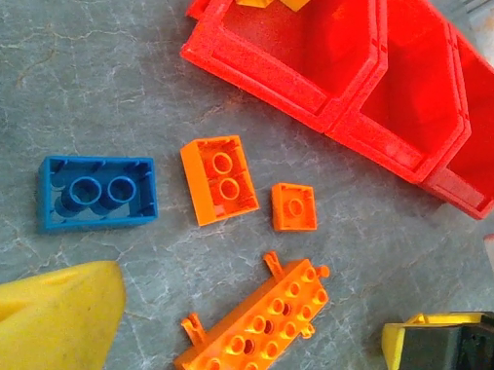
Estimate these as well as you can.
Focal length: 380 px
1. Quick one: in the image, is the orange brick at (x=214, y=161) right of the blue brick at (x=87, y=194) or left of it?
right
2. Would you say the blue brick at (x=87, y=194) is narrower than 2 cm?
nope
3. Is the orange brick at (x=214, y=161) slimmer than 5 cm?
yep
